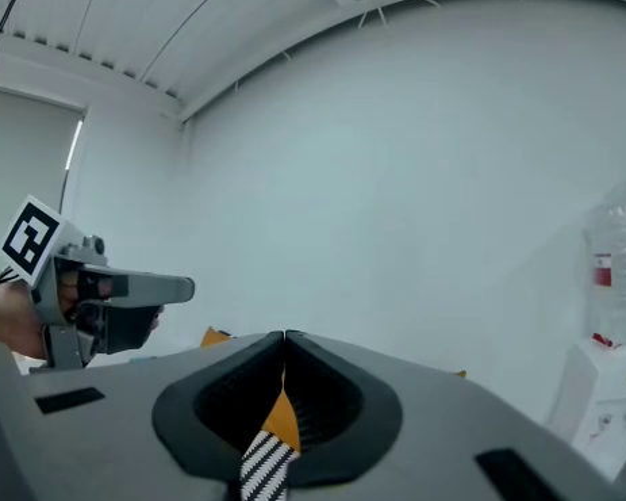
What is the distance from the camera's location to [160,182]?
156.4 cm

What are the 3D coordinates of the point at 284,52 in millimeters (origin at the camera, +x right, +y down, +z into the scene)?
(-180, -1570, 1177)

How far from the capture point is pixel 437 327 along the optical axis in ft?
2.682

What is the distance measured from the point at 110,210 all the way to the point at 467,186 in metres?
2.403

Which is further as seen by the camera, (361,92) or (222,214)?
(222,214)

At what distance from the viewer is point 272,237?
3.952 feet

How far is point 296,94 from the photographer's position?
117.3 cm

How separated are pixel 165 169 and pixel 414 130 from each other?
6.892 feet

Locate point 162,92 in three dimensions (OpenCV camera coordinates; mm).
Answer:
(-1502, -1582, 1368)

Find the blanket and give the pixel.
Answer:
(267, 473)

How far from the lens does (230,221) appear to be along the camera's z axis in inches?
53.96

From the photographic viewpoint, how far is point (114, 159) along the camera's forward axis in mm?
1164

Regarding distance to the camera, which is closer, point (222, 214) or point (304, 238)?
point (304, 238)

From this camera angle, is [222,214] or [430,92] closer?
[430,92]

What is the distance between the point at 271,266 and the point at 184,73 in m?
1.923

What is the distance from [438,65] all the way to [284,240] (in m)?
1.336

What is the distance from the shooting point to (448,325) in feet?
2.618

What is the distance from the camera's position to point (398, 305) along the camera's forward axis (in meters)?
0.896
